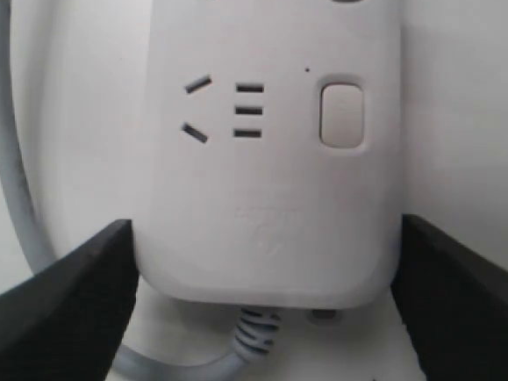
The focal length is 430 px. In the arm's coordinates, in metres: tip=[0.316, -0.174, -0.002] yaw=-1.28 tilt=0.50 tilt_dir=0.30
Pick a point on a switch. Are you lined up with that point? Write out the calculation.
Switch: at (341, 99)
Spot straight below the gripper: (266, 265)
Gap right in the picture ≈ 0.019 m
Gap up in the picture ≈ 0.043 m
Picture right, in the arm's axes = (cos(yaw), sin(yaw)) = (cos(-1.28), sin(-1.28)) = (0.287, -0.958)
Picture up, in the arm's axes = (-sin(yaw), cos(yaw)) = (0.958, 0.287)
Move = gap right × picture right + gap up × picture up = 0.019 × (0.287, -0.958) + 0.043 × (0.958, 0.287) = (0.047, -0.006) m
Goal = tip + move = (0.316, -0.174) + (0.047, -0.006) = (0.363, -0.180) m
Distance to move = √(0.047² + (-0.006)²) = 0.047 m
Lined up (within 0.02 m)? 0.047 ≥ 0.02, so no
